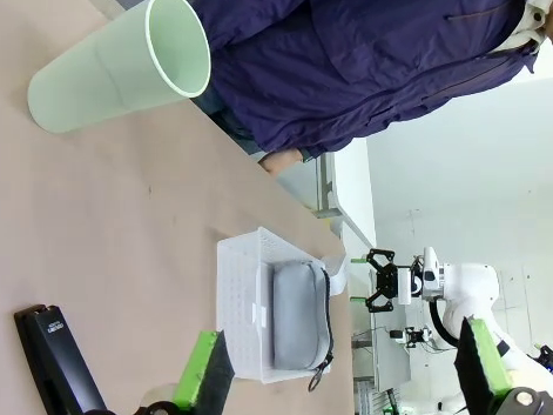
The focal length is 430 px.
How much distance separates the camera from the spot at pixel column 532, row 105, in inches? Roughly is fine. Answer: Estimated at 92 inches.
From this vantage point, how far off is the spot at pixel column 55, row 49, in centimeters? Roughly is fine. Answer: Maybe 37 centimeters.
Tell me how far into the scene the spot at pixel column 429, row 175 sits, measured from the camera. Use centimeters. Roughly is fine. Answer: Estimated at 324 centimeters.
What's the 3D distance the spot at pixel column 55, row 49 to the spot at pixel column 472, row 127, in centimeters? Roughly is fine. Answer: The distance is about 278 centimeters.
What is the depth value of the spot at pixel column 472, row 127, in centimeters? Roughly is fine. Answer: It's roughly 265 centimeters from the lens.
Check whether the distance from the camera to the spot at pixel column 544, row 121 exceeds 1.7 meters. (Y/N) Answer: Y.
